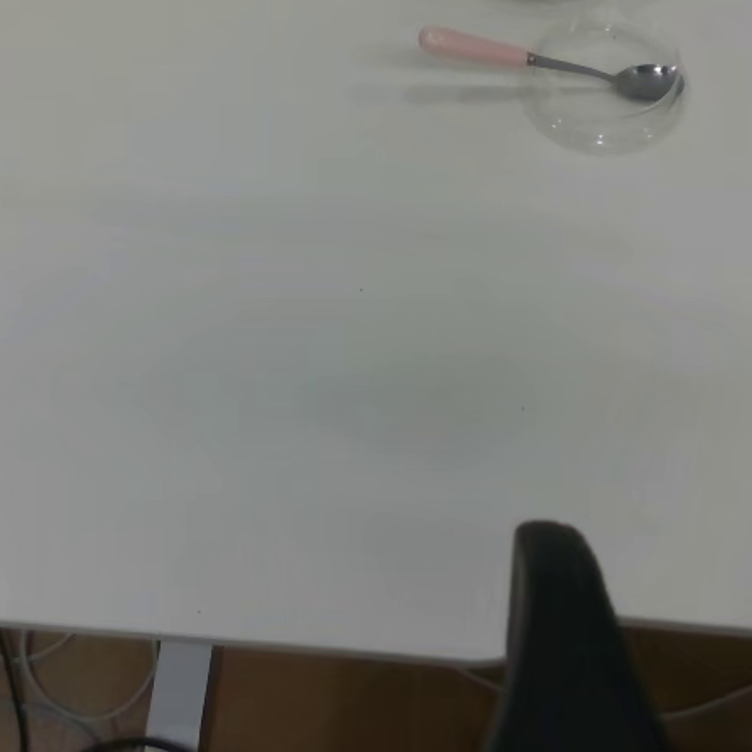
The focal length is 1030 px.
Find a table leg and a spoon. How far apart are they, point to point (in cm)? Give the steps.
Table leg: at (186, 693), depth ≈ 114.9 cm
Spoon: at (474, 48), depth ≈ 58.1 cm
Offset across the image ≈ 60.0 cm
Depth offset = 114.9 - 58.1 = 56.8 cm
Distance = √(offset across the image² + depth offset²) = √(60.0² + 56.8²) = 82.6 cm
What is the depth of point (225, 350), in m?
0.501
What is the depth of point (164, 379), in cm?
49.5
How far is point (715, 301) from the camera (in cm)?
50.9
